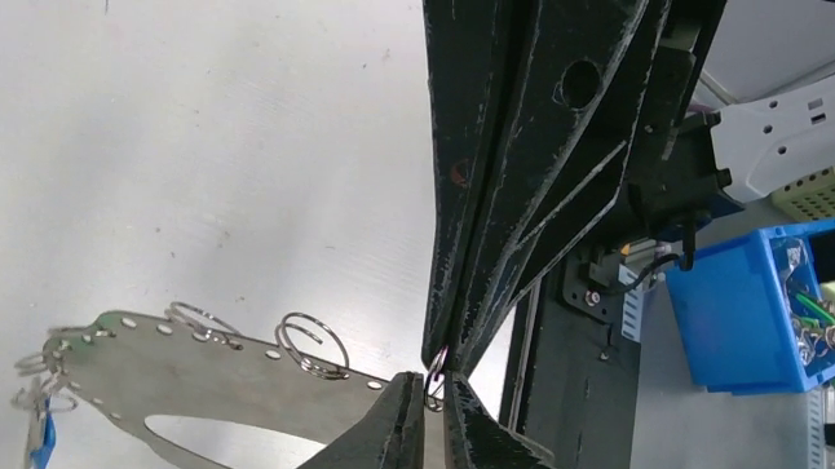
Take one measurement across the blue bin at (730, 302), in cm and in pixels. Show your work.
Real span ~ 15.0 cm
Edge pixels: (754, 231), (785, 391)
Apparent span = sqrt((785 - 754)**2 + (391 - 231)**2) = 163 px
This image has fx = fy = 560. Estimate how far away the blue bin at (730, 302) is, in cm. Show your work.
Distance = focal length * real span / apparent span = 560 * 15.0 / 163 = 51.5 cm
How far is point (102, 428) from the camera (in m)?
0.30
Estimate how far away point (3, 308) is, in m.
0.29
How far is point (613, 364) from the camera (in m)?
0.53
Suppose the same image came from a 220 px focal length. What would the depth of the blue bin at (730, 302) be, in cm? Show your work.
Distance = focal length * real span / apparent span = 220 * 15.0 / 163 = 20.2 cm
